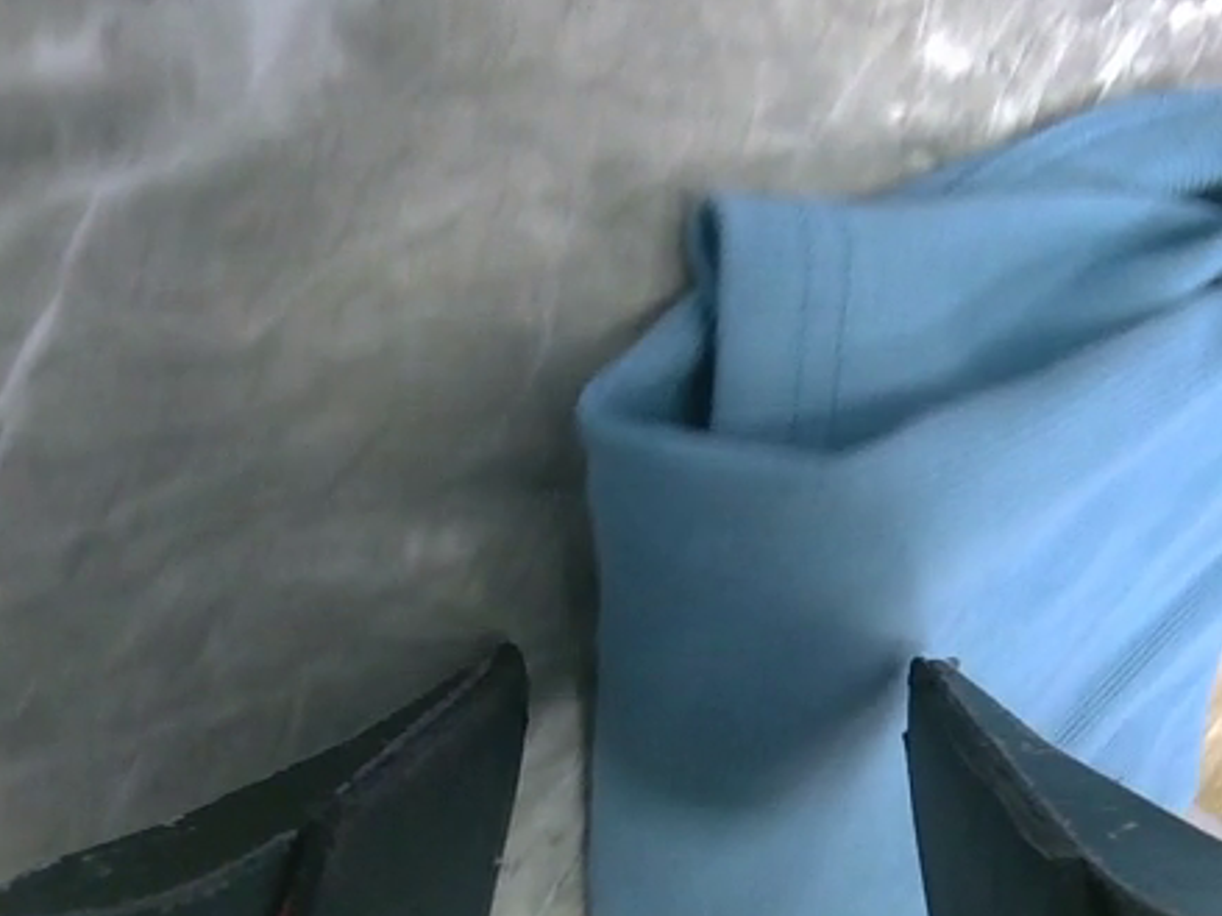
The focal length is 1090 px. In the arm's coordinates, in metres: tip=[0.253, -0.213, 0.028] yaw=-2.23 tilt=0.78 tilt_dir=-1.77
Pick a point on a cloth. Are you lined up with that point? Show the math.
Cloth: at (992, 413)
Going straight down, the gripper lands at: (707, 676)
Offset right in the image ≈ 0.044 m
Offset up in the image ≈ 0.029 m
Image right, in the arm's axes = (cos(yaw), sin(yaw)) = (cos(-2.23), sin(-2.23)) = (-0.612, -0.790)
Image up, in the arm's axes = (-sin(yaw), cos(yaw)) = (0.790, -0.612)
Move = offset right · image right + offset up · image up = 0.044 · (-0.612, -0.790) + 0.029 · (0.790, -0.612) = (-0.004, -0.053) m
Target = tip + move = (0.253, -0.213) + (-0.004, -0.053) = (0.249, -0.266) m
Length of the move = √((-0.004)² + (-0.053)²) = 0.053 m
Lined up (within 0.02 m)? 0.053 ≥ 0.02, so no
